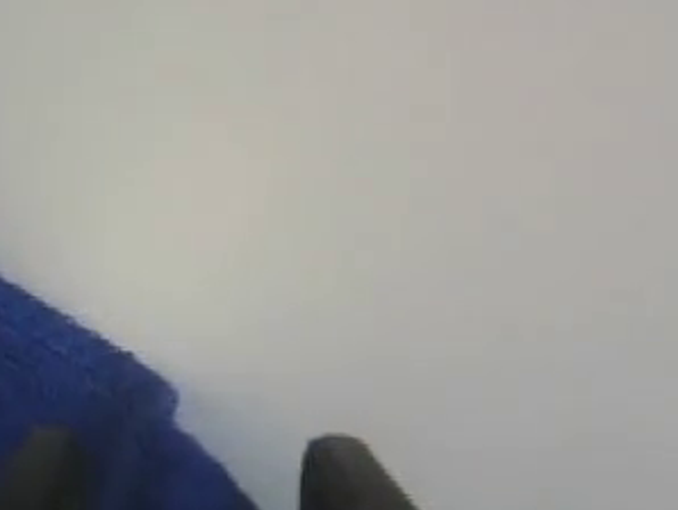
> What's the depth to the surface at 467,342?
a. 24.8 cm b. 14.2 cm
b
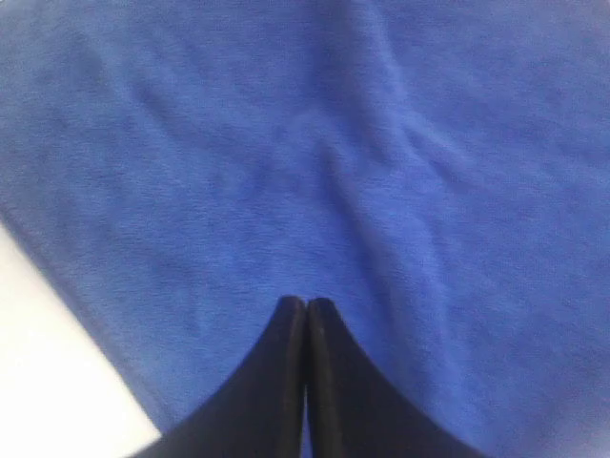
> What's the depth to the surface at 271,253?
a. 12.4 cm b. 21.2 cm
b
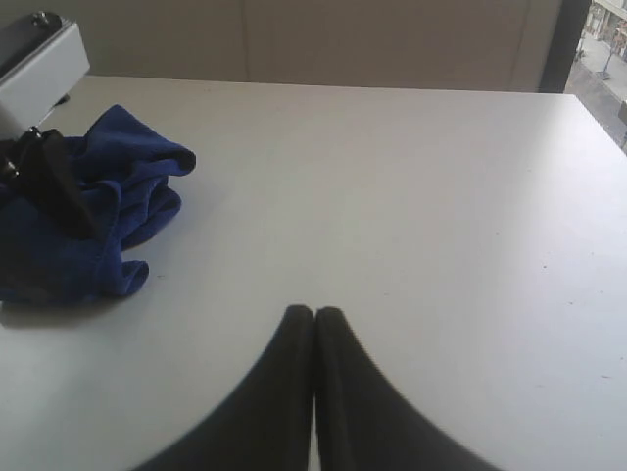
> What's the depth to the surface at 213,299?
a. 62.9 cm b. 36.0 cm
b
